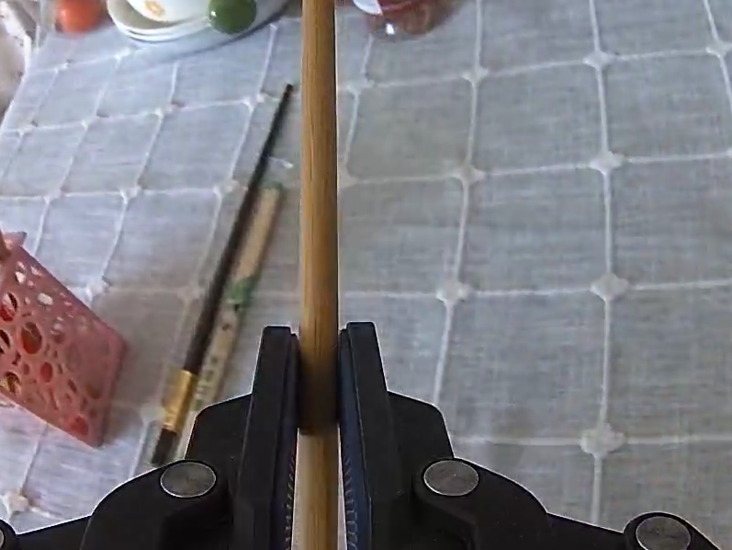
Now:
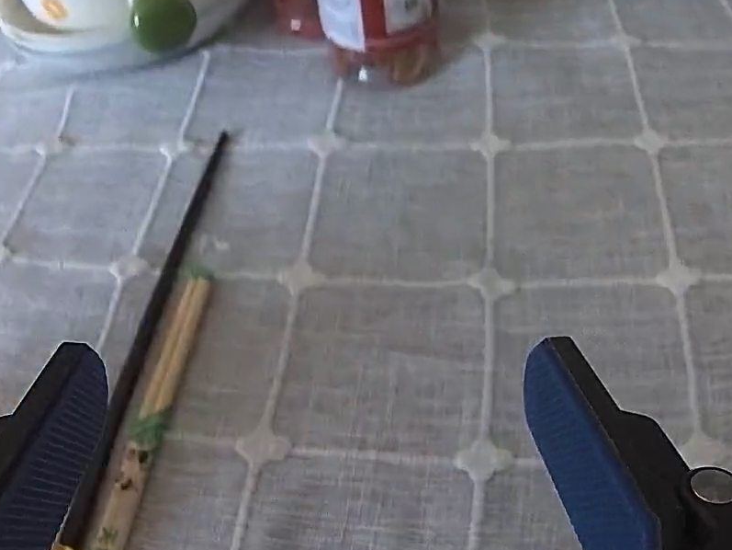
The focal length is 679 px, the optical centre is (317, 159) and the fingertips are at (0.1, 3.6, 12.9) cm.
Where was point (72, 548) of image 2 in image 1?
[190, 372]
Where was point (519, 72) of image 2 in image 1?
[503, 14]
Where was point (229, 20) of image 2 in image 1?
out of view
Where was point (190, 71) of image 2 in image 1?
[262, 41]
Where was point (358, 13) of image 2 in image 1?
out of view
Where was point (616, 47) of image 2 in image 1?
out of view
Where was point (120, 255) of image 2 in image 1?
[220, 180]
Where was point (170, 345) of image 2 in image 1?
[254, 235]
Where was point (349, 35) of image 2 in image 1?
[368, 4]
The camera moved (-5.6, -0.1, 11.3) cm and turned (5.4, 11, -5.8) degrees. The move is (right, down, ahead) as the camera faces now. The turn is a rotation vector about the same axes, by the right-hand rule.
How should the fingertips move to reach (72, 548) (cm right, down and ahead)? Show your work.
Same point in image 1: (190, 372)
Lens distortion: too large to triangulate
Estimated depth ≈ 18.7 cm
Right of the camera ≈ -8.1 cm
Down from the camera ≈ 12.8 cm
Offset = (right, down, depth) − fingertips = (-8.1, 12.8, 18.7) − (0.1, 3.6, 12.9) = (-8.2, 9.2, 5.8) cm
Would the fingertips close on that exact spot? no
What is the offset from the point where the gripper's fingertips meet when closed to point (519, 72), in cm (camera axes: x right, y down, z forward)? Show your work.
Same point in image 1: (503, 14)
Lens distortion: small
Corrected for the turn = (503, 14) rotated by (-5.4, -11, 5.8) degrees = (377, 96)
Disparity in x = 377 − 519 = -142 px
Pixels from centre = 377 − 317 = 60 px
Depth = (focal length × move right − pixels from centre × move ahead) ÷ disparity = (679 × (-5.6) − 60 × 11.3) ÷ (-142) = (-3802.4 − 678) ÷ (-142) = -4480.4 ÷ (-142) = 31.6 cm
Right of the camera ≈ 9.7 cm
Down from the camera ≈ -4.2 cm
Offset = (right, down, depth) − fingertips = (9.7, -4.2, 31.6) − (0.1, 3.6, 12.9) = (9.6, -7.8, 18.7) cm
Would the fingertips close on that exact spot? no
